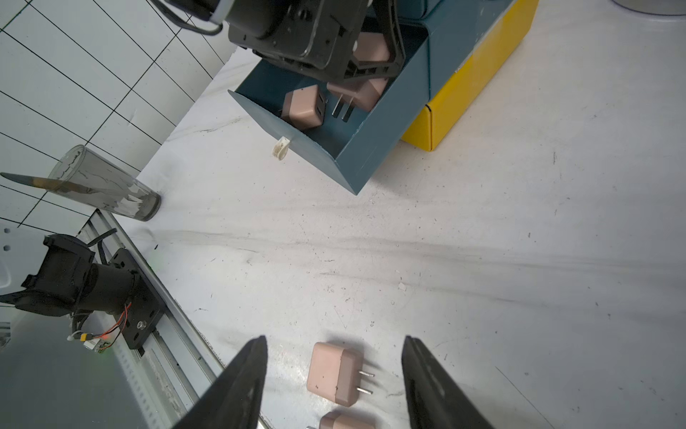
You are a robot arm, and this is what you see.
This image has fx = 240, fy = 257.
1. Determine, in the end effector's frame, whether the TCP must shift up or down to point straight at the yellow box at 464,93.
Up
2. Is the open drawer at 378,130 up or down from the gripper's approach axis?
Up
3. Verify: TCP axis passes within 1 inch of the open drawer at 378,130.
No
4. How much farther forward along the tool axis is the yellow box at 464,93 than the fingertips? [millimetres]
247 millimetres
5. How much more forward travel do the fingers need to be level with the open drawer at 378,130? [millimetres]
146 millimetres
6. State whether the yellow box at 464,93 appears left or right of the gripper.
Right
